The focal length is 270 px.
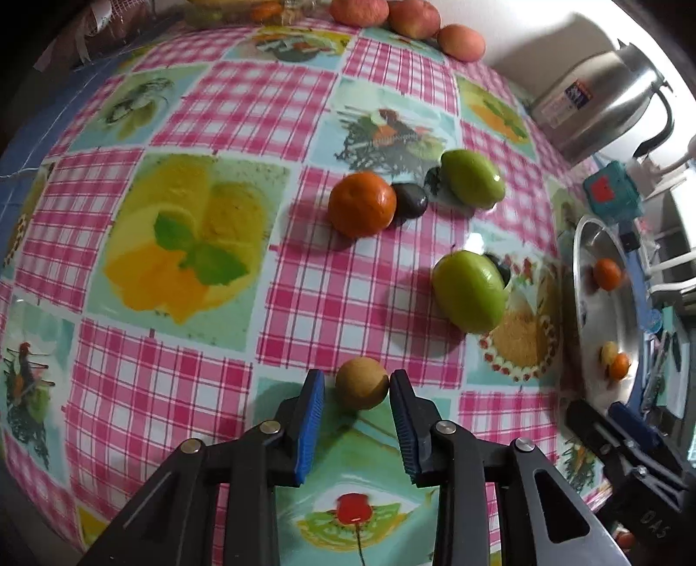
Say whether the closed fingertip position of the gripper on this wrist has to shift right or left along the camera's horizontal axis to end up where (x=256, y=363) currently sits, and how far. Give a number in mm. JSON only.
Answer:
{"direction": "left", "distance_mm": 49}

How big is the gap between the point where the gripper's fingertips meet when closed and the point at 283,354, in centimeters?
3.7

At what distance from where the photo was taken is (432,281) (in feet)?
0.491

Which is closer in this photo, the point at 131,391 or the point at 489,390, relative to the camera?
the point at 131,391

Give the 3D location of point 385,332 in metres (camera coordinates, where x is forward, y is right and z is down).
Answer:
(0.149, 0.018, 0.014)

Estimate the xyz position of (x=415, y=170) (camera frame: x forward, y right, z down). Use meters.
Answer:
(0.176, 0.046, -0.100)

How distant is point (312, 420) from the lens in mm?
86

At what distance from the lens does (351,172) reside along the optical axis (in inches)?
6.37

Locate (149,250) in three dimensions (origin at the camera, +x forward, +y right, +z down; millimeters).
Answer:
(121, -119, -33)

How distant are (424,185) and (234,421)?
0.636 feet

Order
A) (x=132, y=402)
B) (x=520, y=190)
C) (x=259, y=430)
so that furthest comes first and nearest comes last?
(x=520, y=190) → (x=132, y=402) → (x=259, y=430)

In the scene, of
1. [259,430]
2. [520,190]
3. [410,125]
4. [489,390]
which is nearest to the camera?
[259,430]

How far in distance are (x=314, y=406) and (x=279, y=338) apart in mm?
52

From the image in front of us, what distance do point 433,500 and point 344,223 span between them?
0.174 metres

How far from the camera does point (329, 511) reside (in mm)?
116

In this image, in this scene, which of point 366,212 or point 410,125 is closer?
point 366,212

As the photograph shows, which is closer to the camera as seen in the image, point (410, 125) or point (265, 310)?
point (265, 310)

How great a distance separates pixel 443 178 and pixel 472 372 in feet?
0.470

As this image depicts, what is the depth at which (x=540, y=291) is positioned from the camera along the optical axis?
0.628ft

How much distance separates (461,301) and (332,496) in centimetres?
12.7

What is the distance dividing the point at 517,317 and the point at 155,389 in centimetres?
24.6

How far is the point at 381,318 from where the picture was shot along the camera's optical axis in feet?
0.492

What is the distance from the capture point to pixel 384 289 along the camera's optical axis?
15.3 cm

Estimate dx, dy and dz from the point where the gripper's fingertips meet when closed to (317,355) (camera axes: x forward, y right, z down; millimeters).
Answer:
(7, -18, -9)

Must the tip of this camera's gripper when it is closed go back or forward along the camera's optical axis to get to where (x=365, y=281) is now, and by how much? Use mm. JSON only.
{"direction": "forward", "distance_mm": 21}

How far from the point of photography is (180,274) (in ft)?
0.410

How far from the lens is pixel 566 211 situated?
0.759ft
